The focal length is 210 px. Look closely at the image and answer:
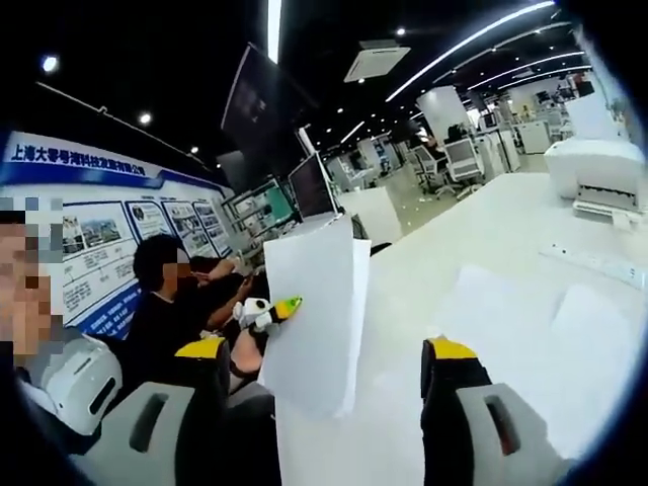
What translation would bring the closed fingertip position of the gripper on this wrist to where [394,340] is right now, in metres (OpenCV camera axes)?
(0.113, 0.114, 0.211)

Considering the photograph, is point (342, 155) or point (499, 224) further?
point (342, 155)

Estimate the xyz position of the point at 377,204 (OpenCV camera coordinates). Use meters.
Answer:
(0.516, -0.408, 2.018)

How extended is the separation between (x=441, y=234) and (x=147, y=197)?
2846 mm

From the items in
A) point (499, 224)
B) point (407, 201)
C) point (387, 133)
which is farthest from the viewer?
point (387, 133)

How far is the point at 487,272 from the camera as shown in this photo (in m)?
0.347

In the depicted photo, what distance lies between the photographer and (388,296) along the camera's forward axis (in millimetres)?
472

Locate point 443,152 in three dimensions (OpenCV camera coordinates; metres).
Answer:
(1.900, -1.485, 2.774)

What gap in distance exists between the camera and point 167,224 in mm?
2162

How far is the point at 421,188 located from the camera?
4430mm

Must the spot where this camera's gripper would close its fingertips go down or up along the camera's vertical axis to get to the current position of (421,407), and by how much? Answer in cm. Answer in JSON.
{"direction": "down", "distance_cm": 15.5}

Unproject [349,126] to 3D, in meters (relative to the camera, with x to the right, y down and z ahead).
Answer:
(0.641, -3.021, 4.758)

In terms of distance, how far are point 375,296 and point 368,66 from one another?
334.4cm

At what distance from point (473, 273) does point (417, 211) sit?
10.858 feet

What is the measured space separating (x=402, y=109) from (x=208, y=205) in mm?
5429

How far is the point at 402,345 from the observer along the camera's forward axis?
31.8cm

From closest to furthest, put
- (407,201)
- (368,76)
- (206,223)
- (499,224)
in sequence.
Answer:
(499,224) < (368,76) < (206,223) < (407,201)

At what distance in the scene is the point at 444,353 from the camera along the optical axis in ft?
0.264

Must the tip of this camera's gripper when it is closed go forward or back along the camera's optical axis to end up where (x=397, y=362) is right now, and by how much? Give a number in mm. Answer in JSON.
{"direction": "forward", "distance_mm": 163}

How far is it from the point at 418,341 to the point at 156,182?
3252 millimetres

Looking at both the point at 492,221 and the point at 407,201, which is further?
the point at 407,201

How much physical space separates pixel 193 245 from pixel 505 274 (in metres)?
3.269

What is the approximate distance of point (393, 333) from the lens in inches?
14.04

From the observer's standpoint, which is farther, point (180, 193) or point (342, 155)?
point (342, 155)

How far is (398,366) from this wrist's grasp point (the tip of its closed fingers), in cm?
23.1

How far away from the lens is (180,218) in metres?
2.576

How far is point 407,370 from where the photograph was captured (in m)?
0.267
